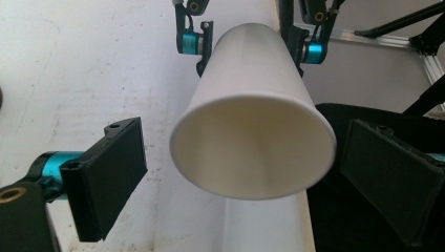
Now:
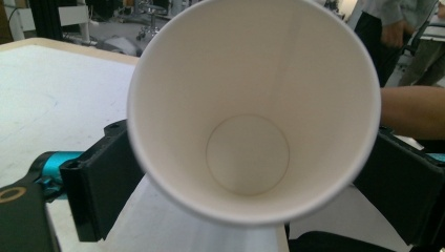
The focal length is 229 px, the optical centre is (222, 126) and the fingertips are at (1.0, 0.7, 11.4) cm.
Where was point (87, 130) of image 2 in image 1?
[102, 57]
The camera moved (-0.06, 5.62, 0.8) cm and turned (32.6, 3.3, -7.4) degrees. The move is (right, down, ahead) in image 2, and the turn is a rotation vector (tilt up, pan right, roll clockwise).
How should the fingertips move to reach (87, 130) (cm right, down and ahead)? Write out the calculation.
Match in image 1: (102, 57)
Lens distortion: small
With the camera's turn undone = (102, 57) rotated by (-32.6, -3.3, 7.4) degrees = (89, 174)
Shift in y = 174 - 130 = 44 px
Pixels from centre = 174 - 126 = 48 px
Depth = (focal length × move down - pixels from centre × move ahead) / shift = (229 × 5.62 - 48 × 0.8) / 44 = (1286.98 - 38.4) / 44 = 1248.58 / 44 = 28.4 cm
Right of the camera ≈ -16.9 cm
Down from the camera ≈ 0.6 cm
From the fingertips = (right, down, depth) - fingertips = (-16.9, 0.6, 28.4) - (1.0, 0.7, 11.4) = (-17.9, -0.1, 17.0) cm
Between the fingers? no
